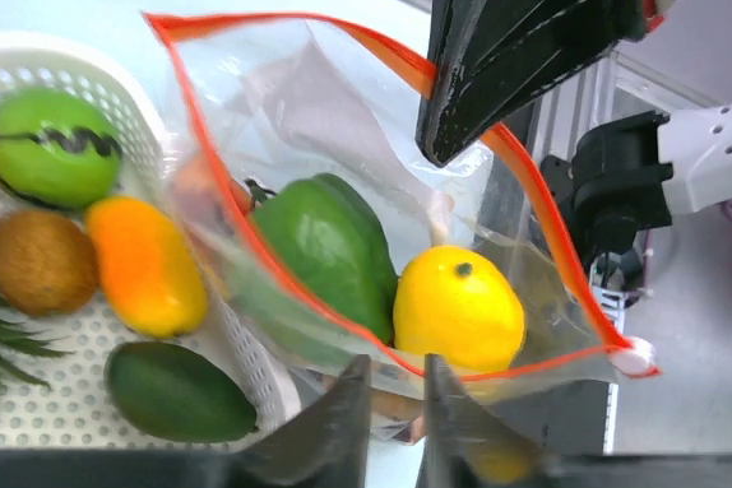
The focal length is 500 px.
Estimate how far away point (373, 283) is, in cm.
23.8
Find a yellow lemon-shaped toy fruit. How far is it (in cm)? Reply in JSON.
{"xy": [458, 307], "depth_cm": 22.2}
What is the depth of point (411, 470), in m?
0.39
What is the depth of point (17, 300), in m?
0.30
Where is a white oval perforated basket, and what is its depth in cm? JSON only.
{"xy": [105, 74], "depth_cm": 33.2}
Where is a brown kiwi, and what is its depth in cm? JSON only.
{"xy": [38, 259], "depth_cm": 30.0}
